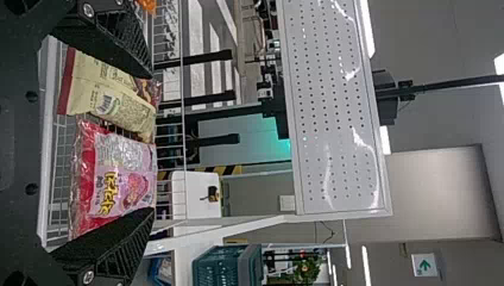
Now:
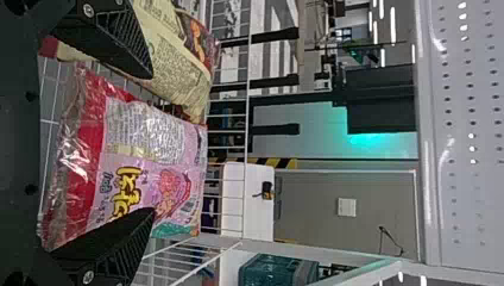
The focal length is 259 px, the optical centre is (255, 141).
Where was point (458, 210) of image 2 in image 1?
[311, 181]
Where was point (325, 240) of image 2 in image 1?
[271, 234]
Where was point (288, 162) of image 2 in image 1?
[233, 169]
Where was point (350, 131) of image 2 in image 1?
[280, 137]
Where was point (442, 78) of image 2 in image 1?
[299, 104]
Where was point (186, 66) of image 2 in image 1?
[138, 107]
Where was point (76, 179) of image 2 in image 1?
[83, 180]
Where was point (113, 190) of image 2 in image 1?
[103, 185]
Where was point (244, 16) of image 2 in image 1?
[182, 34]
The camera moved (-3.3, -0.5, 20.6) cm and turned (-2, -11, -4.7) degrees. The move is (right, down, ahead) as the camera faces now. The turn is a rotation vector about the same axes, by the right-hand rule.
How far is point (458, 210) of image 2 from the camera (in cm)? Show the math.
In image 1: (311, 181)
Lens distortion: small
Without the rotation = (311, 181) rotated by (2, 11, 4.7) degrees = (362, 181)
Shift in x = 362 - 458 = -96 px
Pixels from centre = 362 - 255 = 107 px
Depth = (focal length * move right - pixels from centre * move ahead) / shift = (259 * (-3.3) - 107 * 20.6) / (-96) = (-854.7 - 2204.2) / (-96) = -3058.9 / (-96) = 31.9 cm
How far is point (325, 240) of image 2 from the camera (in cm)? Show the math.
In image 1: (271, 234)
Lens distortion: small
Without the rotation = (271, 234) rotated by (2, 11, 4.7) degrees = (314, 229)
Shift in x = 314 - 325 = -11 px
Pixels from centre = 314 - 255 = 59 px
Depth = (focal length * move right - pixels from centre * move ahead) / shift = (259 * (-3.3) - 59 * 20.6) / (-11) = (-854.7 - 1215.4) / (-11) = -2070.1 / (-11) = 188.2 cm
